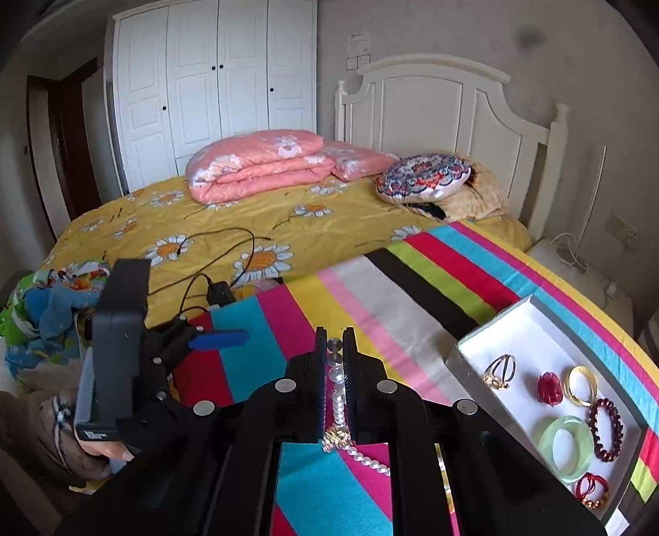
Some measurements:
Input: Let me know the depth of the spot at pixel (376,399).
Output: 71mm
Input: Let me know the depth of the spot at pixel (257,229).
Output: 827mm
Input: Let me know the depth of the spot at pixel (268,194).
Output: 1081mm
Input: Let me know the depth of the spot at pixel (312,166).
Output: 1191mm
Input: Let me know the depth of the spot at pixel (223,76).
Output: 1453mm
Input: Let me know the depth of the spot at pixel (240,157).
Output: 1004mm
